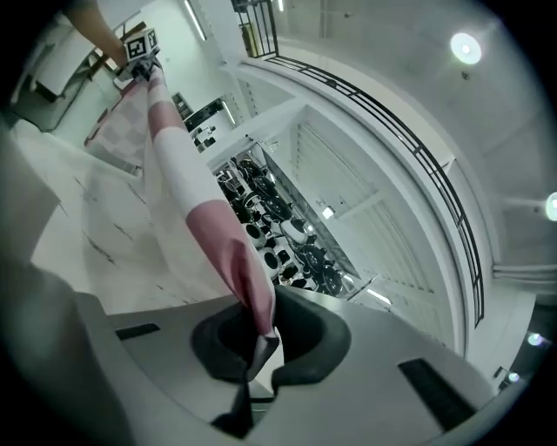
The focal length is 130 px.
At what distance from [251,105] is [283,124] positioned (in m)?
2.816

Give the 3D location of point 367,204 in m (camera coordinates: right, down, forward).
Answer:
(1.290, -0.222, 1.647)

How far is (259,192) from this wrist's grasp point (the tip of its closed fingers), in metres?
1.269

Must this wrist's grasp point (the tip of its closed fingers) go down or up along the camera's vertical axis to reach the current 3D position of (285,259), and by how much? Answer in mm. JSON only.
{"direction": "down", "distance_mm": 471}

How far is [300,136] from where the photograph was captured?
2464 millimetres

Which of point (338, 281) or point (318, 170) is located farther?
point (318, 170)

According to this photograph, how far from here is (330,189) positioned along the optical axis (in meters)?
2.791

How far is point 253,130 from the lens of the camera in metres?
1.311

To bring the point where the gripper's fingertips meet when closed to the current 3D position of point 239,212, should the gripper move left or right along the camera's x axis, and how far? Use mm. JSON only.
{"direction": "left", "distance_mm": 396}

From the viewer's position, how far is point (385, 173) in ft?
3.456

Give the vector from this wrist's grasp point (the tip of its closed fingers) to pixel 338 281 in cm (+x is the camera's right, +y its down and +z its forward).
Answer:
(60.3, 54.7, 103.8)

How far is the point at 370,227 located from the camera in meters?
2.222

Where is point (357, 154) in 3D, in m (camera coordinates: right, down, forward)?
(0.902, -0.731, 1.254)

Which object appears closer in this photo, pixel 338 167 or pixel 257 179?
pixel 257 179

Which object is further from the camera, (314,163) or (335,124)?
(314,163)

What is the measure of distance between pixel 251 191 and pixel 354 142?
120.9cm

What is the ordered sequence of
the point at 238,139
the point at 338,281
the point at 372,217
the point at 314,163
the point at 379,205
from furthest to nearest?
the point at 314,163 → the point at 372,217 → the point at 379,205 → the point at 238,139 → the point at 338,281

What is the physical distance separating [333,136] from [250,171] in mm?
1106

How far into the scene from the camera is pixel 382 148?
1093mm

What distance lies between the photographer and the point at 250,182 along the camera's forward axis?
1.352 m

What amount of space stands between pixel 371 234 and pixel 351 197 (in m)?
0.892

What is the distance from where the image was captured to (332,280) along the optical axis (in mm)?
1140

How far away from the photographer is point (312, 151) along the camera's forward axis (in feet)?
8.036

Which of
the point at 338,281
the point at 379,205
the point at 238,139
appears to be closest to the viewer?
the point at 338,281

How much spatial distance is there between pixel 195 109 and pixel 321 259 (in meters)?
5.338

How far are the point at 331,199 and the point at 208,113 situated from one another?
496.0 centimetres

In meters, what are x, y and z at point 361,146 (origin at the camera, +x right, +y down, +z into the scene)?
(0.884, -0.761, 1.131)
